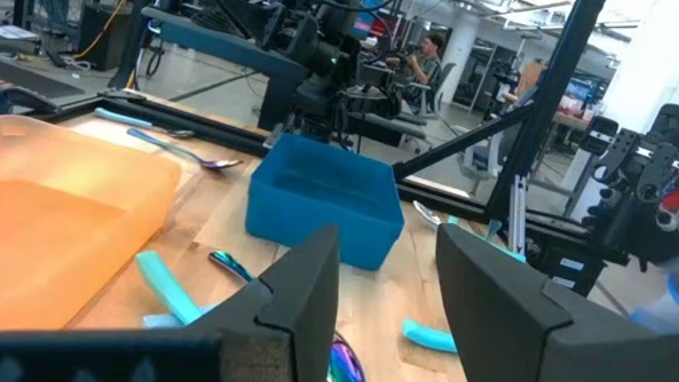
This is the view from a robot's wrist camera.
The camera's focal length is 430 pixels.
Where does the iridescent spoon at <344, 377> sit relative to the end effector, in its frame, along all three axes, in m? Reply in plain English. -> For the tool tip to get to the iridescent spoon at <344, 377>, move it 0.02 m to the left, 0.21 m down and 0.16 m forward.
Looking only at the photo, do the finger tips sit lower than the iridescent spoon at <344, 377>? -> No.
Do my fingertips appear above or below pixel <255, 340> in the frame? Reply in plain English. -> The fingertips appear above pixel <255, 340> in the frame.
